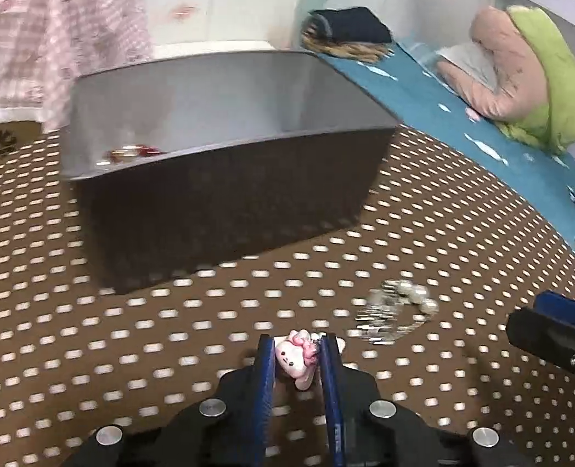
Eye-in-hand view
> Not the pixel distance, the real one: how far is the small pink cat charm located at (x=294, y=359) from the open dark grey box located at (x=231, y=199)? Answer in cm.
6.8 centimetres.
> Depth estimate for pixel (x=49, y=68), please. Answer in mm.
457 millimetres.
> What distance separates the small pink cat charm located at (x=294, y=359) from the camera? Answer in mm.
126 millimetres.
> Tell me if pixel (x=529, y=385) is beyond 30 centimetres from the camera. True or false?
False.
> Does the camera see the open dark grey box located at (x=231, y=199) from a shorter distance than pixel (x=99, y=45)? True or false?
True.
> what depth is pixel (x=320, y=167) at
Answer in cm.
14.3 centimetres.
